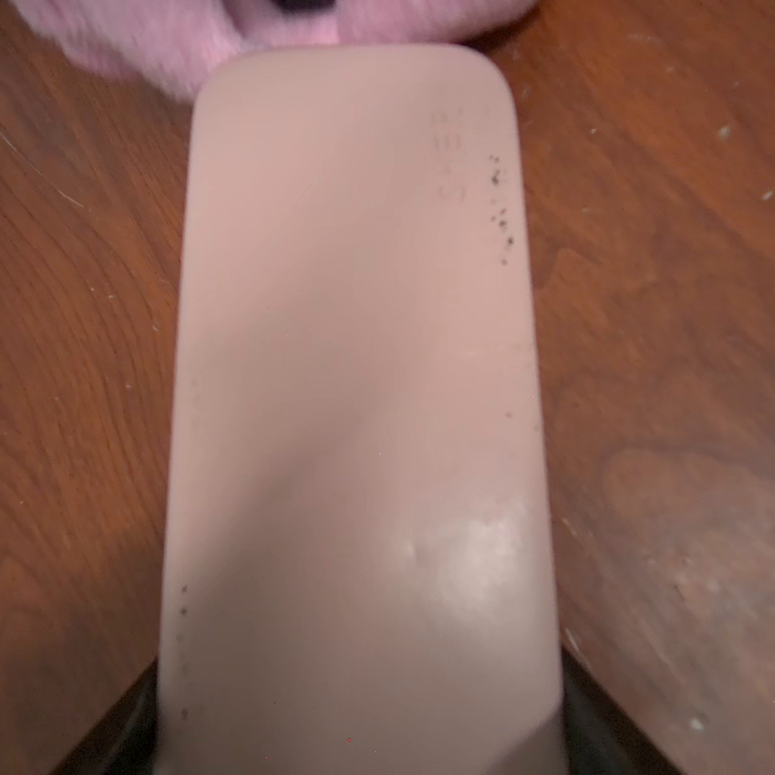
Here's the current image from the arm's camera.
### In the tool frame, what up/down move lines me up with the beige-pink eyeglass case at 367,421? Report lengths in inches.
1.7 inches up.

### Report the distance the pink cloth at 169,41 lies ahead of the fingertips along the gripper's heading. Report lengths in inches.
Approximately 2.4 inches.

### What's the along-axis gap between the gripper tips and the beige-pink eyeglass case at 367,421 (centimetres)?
Approximately 1.5 centimetres.

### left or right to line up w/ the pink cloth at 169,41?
Left.

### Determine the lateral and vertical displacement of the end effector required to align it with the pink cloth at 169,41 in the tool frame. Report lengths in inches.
1.8 inches left, 4.4 inches up.

